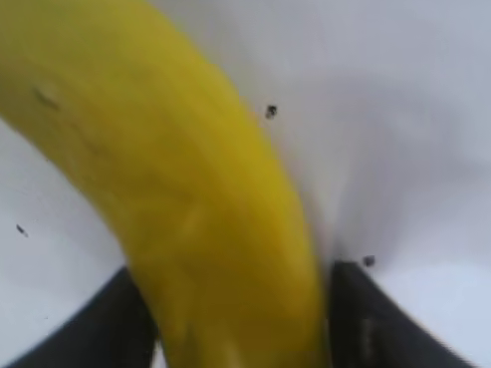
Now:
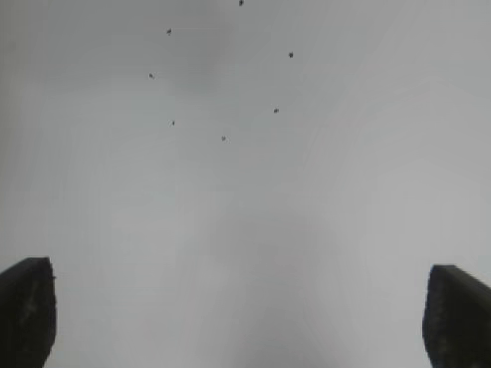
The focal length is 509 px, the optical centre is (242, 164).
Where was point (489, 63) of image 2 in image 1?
out of view
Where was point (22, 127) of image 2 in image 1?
out of view
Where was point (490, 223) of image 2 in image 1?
out of view
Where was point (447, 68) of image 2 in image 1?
out of view
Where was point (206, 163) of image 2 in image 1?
out of view
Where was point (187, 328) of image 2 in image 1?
out of view
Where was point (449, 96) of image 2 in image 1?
out of view
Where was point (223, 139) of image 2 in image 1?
out of view
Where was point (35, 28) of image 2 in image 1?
out of view
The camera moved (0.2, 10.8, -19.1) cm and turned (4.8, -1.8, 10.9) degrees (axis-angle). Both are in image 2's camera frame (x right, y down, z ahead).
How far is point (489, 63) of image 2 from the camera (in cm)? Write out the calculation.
In image 1: out of view, so can't triangulate
Depth by eye ≈ 30.7 cm
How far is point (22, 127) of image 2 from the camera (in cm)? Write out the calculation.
In image 1: out of view, so can't triangulate
Depth by eye ≈ 33.7 cm
